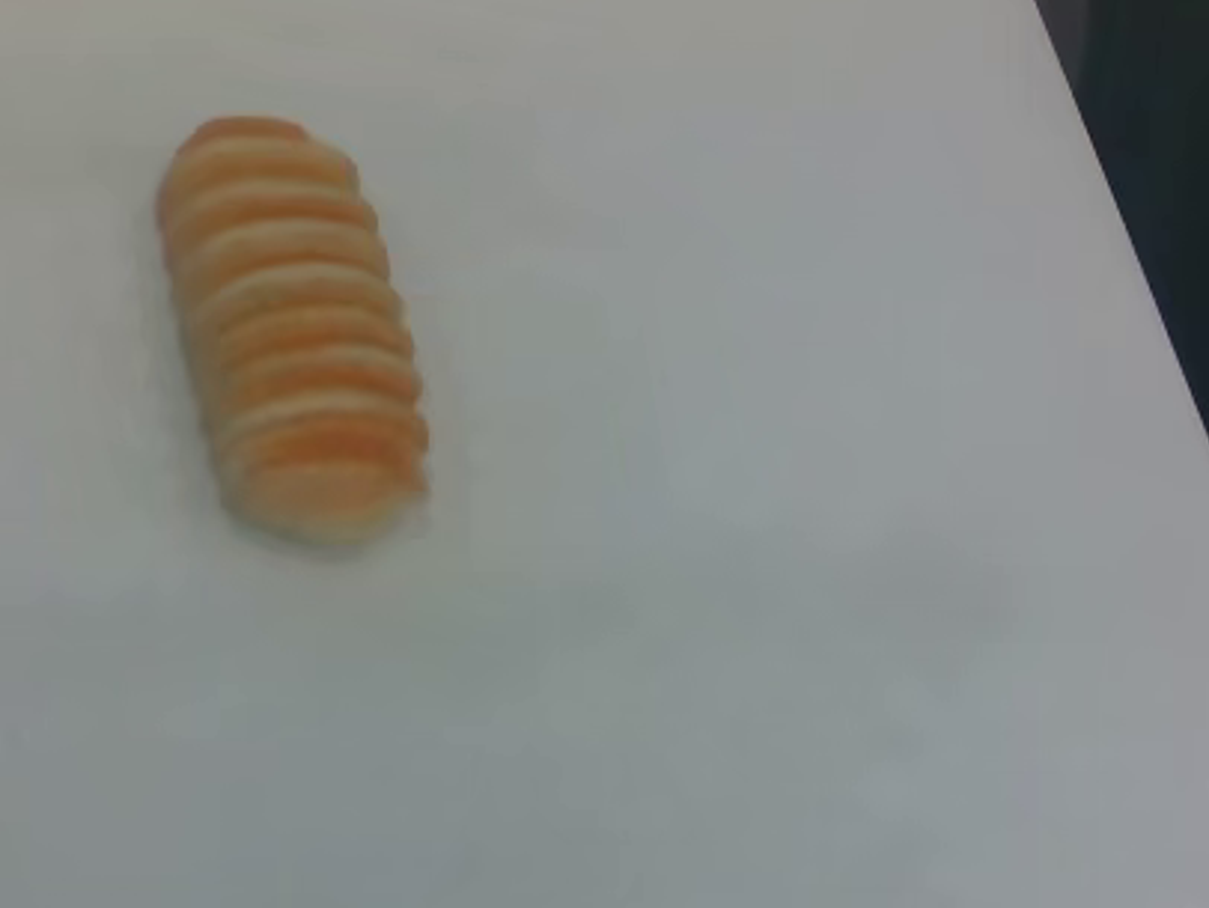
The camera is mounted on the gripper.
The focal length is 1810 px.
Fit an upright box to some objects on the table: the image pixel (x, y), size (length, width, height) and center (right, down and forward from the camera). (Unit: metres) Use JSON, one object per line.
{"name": "brown ridged bread roll", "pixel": [299, 349], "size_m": [0.138, 0.060, 0.041], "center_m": [-0.091, -0.033, 0.522]}

